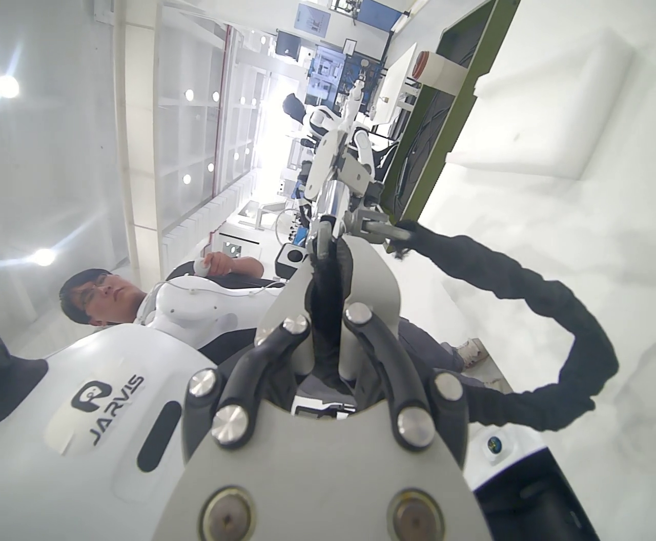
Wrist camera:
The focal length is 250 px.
**Question:** Out of the point at x=571, y=461 and the point at x=77, y=122, which is closer in? Tell me briefly.
**Answer:** The point at x=571, y=461 is closer.

**Question:** Distance, the point at x=497, y=482 to the point at x=77, y=122? Tell me briefly.
**Answer:** About 564 cm, straight-line.

**Question:** Give me the direct distance from the point at x=329, y=86 to the point at x=75, y=196. Tell me briefly.
**Answer:** roughly 473 cm

**Question:** Depth to the point at x=75, y=196, please. Tell me briefly.
**Answer:** 360 cm.

**Question:** Let me know the depth of the point at x=267, y=186. Tell me briefly.
**Answer:** Roughly 696 cm from the viewpoint.

